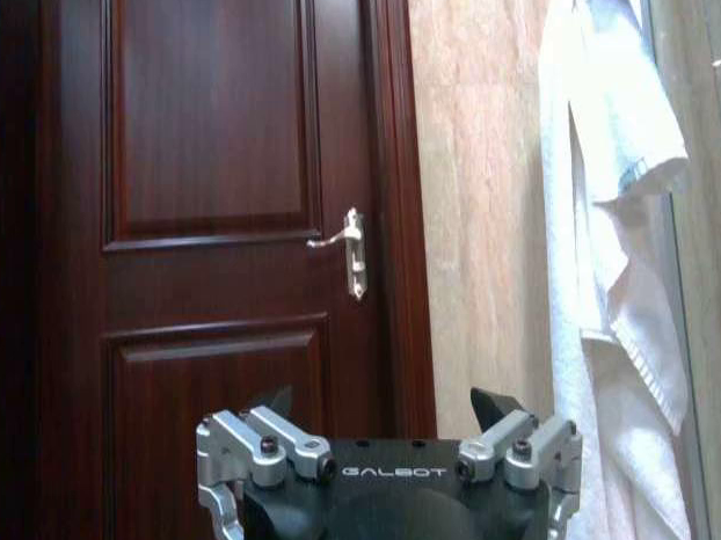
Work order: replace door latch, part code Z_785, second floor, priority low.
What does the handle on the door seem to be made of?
Shiny, silvery metal

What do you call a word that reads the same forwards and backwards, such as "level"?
A word that reads the same in both directions is called a palindrome.

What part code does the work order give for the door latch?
Z_785

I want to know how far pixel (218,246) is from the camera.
76.3 centimetres

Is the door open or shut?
Shut

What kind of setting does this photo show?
Indoors, in front of a door

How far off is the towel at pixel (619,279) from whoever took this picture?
54.4 centimetres

